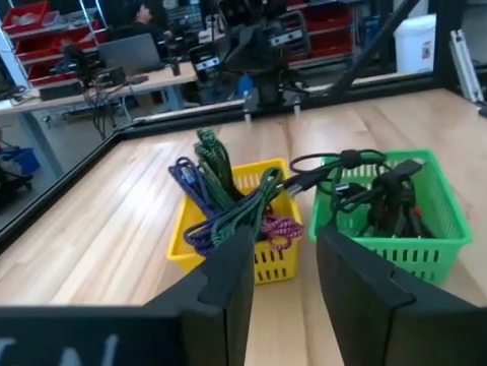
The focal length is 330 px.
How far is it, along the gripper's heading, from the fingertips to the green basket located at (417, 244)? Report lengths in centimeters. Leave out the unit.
10.9
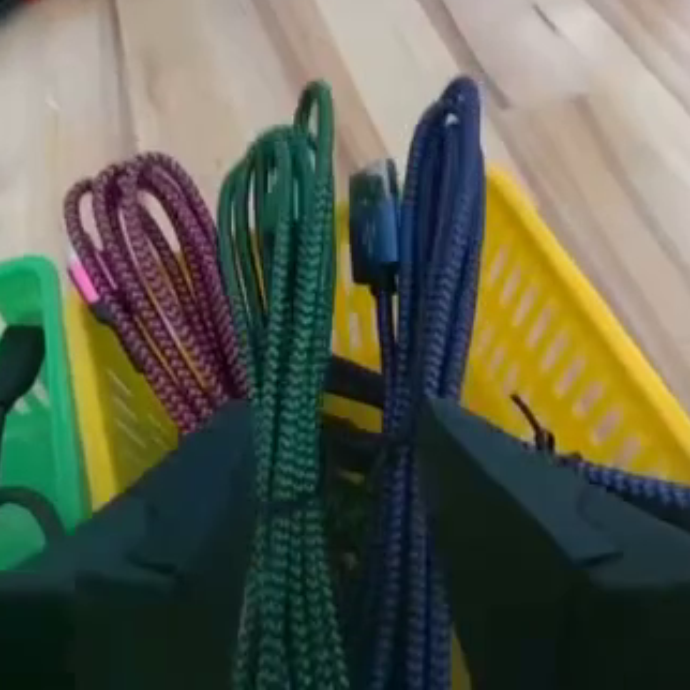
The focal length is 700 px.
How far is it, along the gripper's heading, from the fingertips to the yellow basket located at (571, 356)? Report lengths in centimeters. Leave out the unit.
4.5
